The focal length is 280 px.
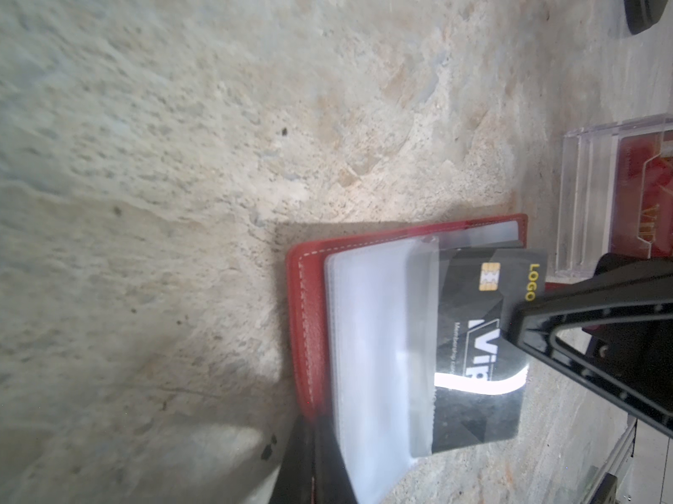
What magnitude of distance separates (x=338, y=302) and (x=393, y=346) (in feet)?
0.116

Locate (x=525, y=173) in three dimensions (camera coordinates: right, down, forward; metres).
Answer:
(0.118, -0.046, 0.192)

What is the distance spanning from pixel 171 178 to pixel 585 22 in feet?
1.057

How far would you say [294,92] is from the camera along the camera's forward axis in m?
0.083

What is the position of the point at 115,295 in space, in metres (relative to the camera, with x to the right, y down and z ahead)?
(-0.048, 0.009, 0.057)

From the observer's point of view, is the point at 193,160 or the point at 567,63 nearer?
the point at 193,160

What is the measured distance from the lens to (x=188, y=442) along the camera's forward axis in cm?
6.7

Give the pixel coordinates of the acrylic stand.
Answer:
[575, 208]

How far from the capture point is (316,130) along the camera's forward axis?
8.9cm

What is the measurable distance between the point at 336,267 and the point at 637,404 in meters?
0.156

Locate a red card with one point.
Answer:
(654, 197)

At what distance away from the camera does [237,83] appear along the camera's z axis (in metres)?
0.072

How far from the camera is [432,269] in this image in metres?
0.121

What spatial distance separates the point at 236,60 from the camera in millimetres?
72

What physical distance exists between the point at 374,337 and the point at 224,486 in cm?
6.4

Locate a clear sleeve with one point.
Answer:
(375,350)

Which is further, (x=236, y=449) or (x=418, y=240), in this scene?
(x=418, y=240)

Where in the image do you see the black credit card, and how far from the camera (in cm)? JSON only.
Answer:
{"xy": [475, 350], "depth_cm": 13.1}

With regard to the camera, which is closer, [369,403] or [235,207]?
[235,207]

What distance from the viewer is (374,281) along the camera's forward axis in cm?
10.5

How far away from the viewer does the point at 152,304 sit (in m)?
0.062
